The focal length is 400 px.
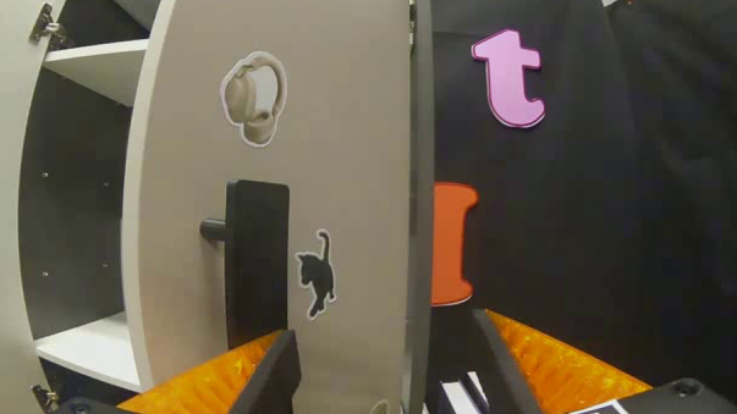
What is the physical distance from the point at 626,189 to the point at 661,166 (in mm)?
123

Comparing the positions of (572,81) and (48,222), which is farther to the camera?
(572,81)

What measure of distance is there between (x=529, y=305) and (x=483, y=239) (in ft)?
0.765

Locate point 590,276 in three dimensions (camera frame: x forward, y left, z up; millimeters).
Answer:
(878, -567, -220)

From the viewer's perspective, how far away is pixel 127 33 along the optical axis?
0.571 metres

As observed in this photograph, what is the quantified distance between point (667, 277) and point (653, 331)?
0.570ft

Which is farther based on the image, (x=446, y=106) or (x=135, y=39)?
(x=446, y=106)

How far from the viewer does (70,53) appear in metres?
0.376

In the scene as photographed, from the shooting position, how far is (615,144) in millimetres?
881

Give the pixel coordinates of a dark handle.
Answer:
(253, 260)

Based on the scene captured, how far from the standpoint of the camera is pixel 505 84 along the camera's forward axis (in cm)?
88.7

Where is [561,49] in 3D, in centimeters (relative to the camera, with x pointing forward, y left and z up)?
(89.6, -53.6, 47.6)

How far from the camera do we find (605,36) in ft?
2.939

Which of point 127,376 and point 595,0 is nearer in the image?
point 127,376

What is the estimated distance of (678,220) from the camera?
0.754 metres

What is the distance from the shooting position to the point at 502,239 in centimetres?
88.3

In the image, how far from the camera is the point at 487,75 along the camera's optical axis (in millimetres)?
889

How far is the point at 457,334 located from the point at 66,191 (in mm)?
877
